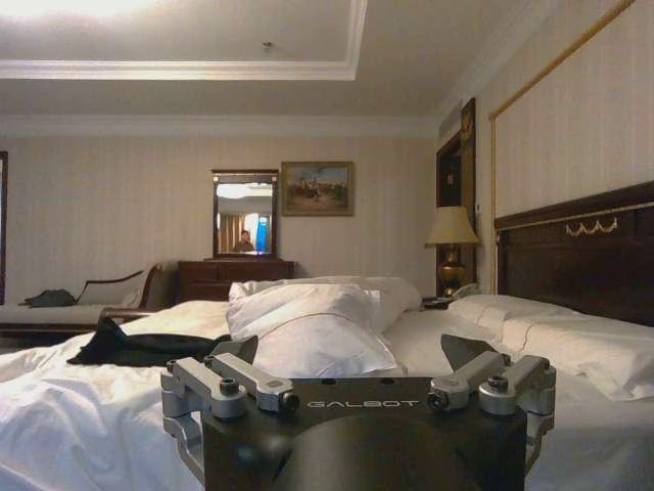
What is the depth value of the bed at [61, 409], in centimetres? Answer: Approx. 81.5cm.
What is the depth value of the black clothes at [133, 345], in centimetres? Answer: Approx. 112.2cm.
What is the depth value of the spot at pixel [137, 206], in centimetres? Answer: Approx. 422.9cm.
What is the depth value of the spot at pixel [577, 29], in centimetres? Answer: Approx. 187.6cm.
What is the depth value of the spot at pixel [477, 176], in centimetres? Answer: Approx. 311.2cm.
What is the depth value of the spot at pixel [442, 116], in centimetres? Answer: Approx. 401.4cm.
